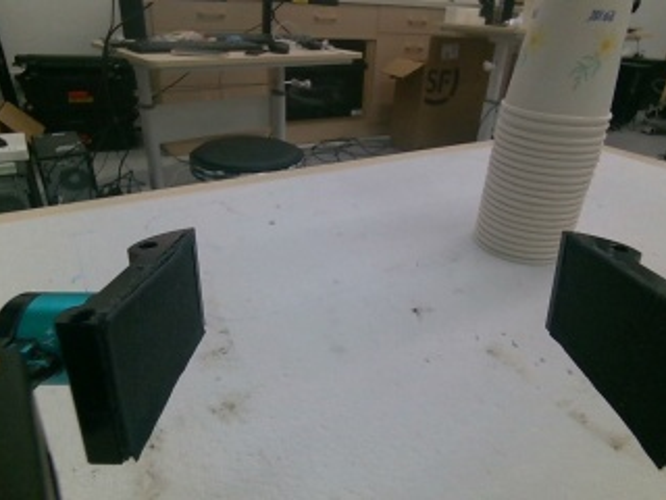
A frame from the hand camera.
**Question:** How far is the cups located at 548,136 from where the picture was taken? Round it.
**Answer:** approximately 29 cm

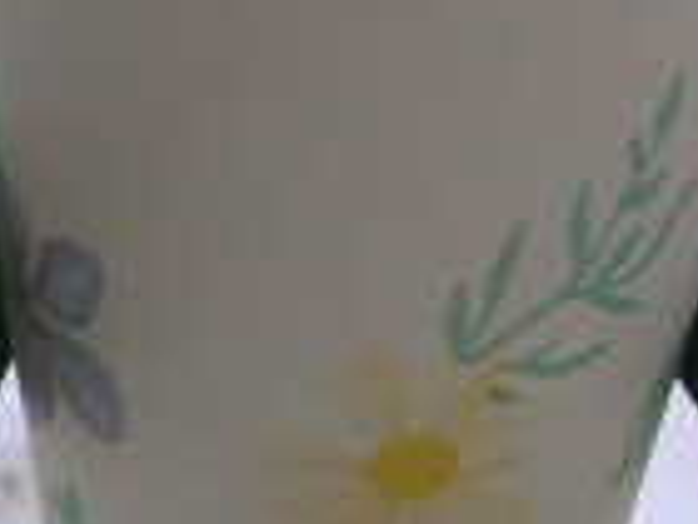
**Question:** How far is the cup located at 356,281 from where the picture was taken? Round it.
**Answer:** approximately 7 cm

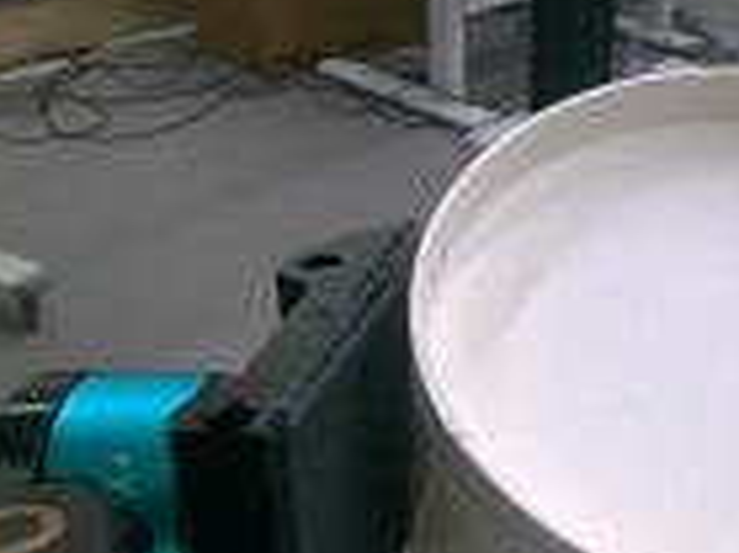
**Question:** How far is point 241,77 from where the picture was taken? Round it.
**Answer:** approximately 268 cm

